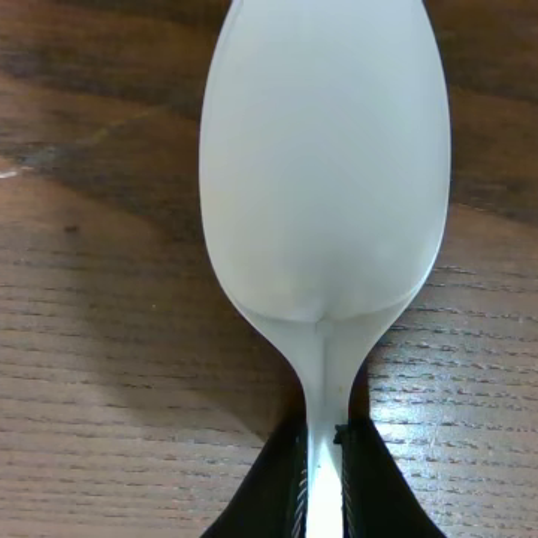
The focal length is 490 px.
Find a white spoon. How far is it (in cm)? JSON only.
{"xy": [326, 141], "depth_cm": 6.8}
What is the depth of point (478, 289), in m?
0.084
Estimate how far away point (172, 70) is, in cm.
6.9
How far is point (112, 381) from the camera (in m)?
0.090
